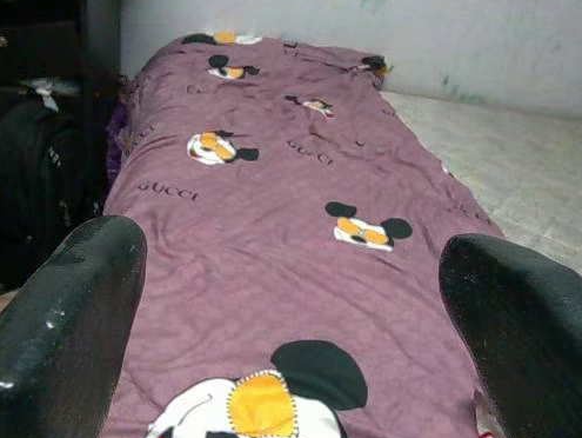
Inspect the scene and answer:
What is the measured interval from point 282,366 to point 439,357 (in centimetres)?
18.9

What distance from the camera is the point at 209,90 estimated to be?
3.564 ft

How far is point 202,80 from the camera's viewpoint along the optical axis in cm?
112.2

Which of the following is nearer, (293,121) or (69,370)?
(69,370)

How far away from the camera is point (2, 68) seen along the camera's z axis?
3.124ft

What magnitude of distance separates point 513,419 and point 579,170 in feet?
4.451

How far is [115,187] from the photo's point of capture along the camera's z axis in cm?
80.7

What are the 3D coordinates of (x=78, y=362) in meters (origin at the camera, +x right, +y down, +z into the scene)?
(-0.029, 0.020, 0.065)

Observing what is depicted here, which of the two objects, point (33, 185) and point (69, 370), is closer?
point (69, 370)

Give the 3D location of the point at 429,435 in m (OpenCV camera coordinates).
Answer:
(0.133, 0.208, 0.471)

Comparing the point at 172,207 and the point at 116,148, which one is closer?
the point at 172,207

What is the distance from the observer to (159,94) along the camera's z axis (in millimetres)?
1055

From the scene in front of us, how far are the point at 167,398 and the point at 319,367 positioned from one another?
16.1cm

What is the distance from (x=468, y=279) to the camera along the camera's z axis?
91 mm

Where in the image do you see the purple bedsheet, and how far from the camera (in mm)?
(273, 241), 696 mm

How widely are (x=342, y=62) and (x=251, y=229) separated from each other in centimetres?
82.8

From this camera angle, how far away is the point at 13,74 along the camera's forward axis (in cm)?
96.5

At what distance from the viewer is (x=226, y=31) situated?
4.370 ft
